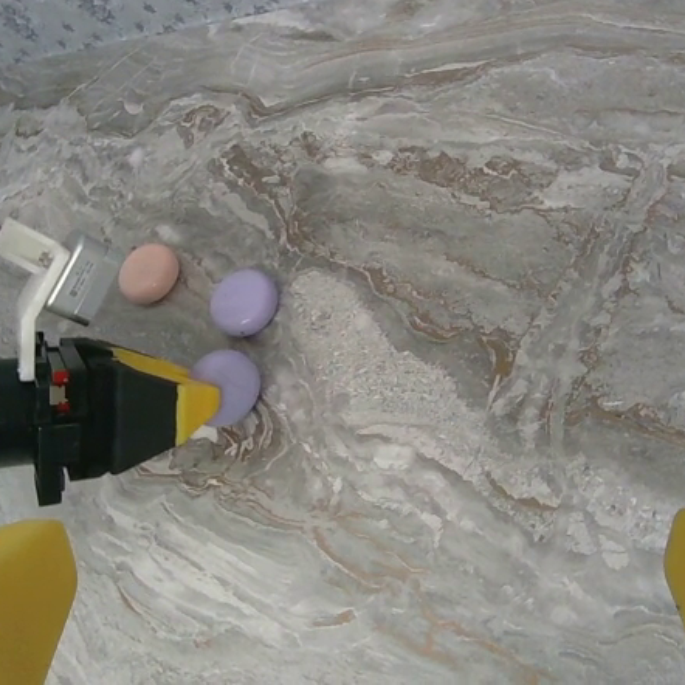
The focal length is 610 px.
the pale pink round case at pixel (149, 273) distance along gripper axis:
36.0 cm.
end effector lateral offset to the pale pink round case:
Left: 16.2 cm.
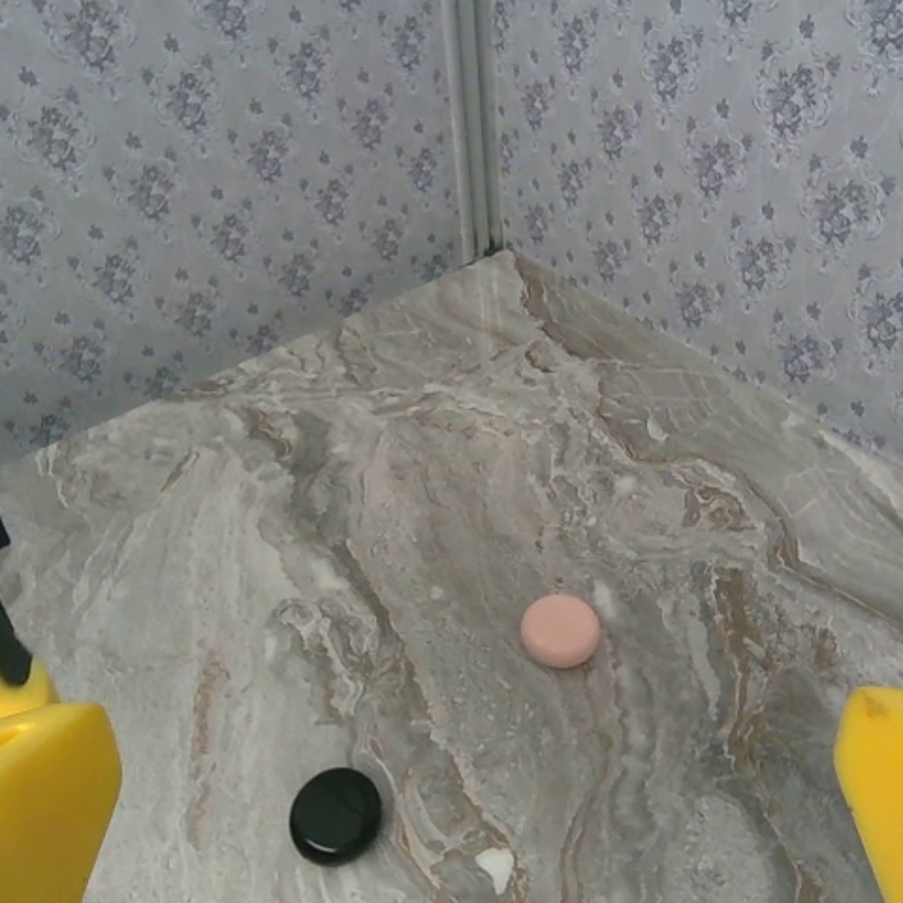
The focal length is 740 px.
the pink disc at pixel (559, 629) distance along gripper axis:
29.8 cm.
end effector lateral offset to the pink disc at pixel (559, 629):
Right: 5.7 cm.
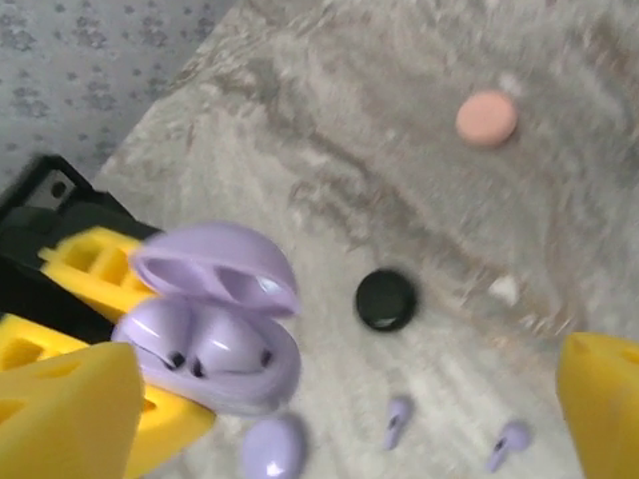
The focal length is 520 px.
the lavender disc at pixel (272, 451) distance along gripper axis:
18.5 cm.
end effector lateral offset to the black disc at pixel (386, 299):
Right: 3.2 cm.
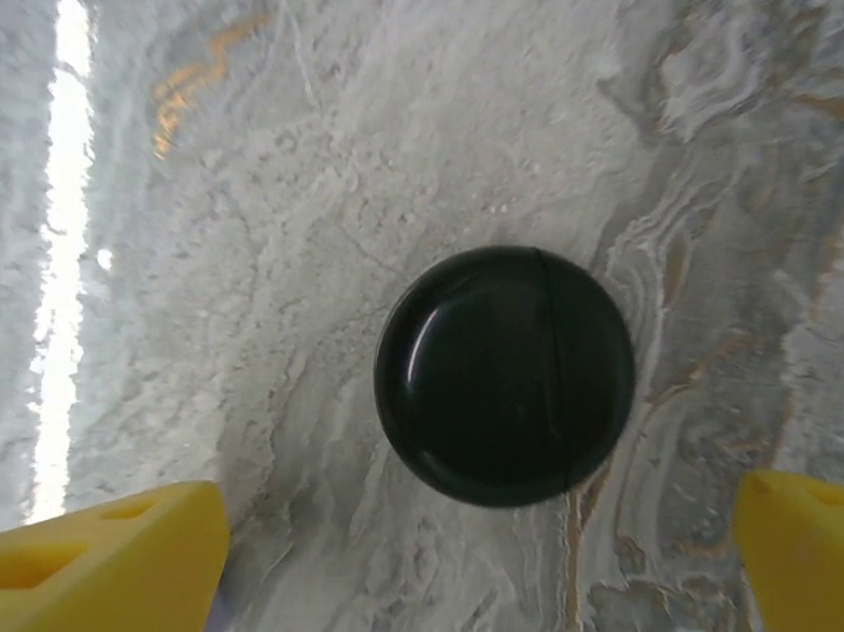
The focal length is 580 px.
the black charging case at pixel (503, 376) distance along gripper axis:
1.6 cm.
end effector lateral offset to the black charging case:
Right: 0.4 cm.
